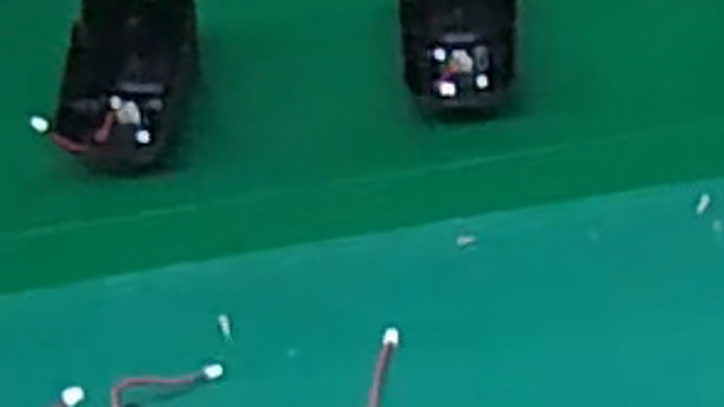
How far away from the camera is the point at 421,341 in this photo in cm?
46.1

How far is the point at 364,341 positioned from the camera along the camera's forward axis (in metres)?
0.46

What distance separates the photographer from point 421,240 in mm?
489

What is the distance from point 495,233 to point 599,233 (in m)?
0.04

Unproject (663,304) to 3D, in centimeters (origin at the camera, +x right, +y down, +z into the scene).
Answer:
(10.1, 3.4, 46.8)

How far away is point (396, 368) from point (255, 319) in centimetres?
5.3

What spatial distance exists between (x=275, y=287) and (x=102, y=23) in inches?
4.94

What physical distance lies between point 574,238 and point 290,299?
0.326 ft

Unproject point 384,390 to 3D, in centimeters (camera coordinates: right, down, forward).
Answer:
(0.7, 6.0, 45.0)

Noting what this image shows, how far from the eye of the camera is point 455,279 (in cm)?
47.5

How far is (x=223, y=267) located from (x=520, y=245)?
0.10m

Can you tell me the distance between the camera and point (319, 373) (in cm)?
45.6

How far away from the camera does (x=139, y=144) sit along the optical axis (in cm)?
52.5

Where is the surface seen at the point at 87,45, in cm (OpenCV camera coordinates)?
(-10.1, -5.9, 53.2)

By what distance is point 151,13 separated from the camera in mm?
530

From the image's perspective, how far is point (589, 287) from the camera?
18.62 inches

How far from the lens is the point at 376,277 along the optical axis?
479mm
